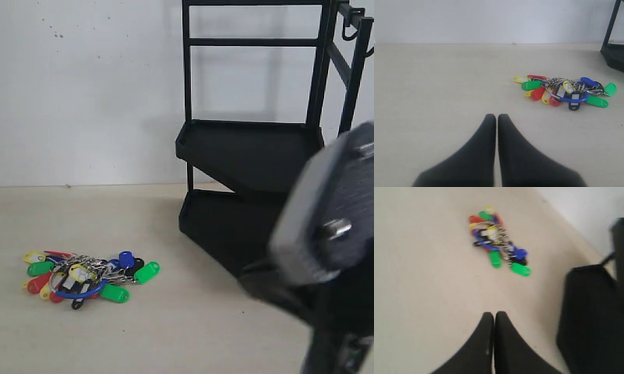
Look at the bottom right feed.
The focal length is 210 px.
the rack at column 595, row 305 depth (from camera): 47.1 cm.
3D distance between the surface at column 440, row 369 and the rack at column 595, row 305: 46.6 cm.
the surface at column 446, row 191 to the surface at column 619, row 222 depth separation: 18.2 cm.
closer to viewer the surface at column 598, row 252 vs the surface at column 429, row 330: The surface at column 429, row 330.
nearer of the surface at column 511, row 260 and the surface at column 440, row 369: The surface at column 440, row 369.
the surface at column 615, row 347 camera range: 42.3 cm.
